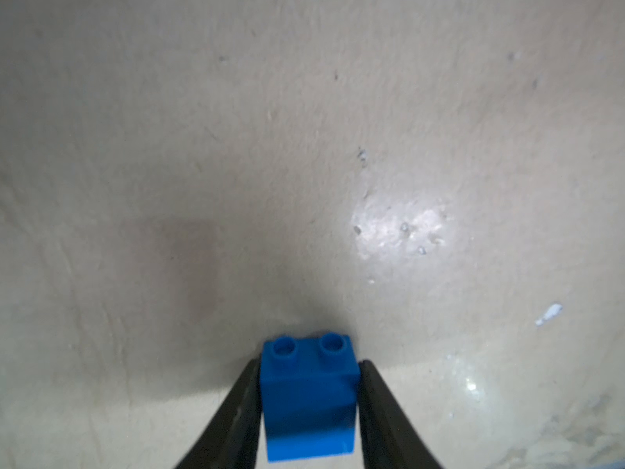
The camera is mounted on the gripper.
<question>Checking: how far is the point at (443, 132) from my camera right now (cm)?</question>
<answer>7.4</answer>
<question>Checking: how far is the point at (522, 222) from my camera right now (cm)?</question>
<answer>8.8</answer>
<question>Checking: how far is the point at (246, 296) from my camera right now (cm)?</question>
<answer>8.8</answer>
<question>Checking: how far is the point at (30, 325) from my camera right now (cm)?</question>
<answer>8.5</answer>
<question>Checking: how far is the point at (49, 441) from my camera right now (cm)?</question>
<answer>10.4</answer>
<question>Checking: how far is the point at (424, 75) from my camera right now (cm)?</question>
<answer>6.8</answer>
